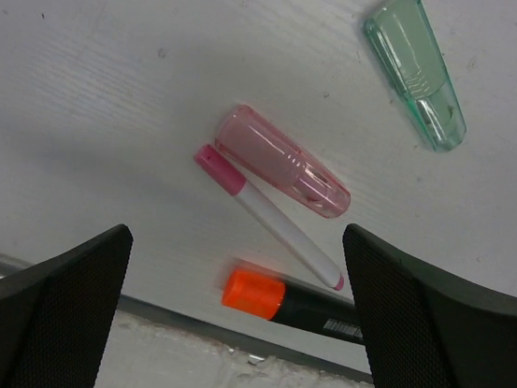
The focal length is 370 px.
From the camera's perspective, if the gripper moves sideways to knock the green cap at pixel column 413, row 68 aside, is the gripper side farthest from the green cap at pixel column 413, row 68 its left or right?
Left
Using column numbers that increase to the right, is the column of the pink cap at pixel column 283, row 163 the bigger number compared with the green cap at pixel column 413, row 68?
No
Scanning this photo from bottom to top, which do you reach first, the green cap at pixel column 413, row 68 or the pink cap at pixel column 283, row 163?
The pink cap
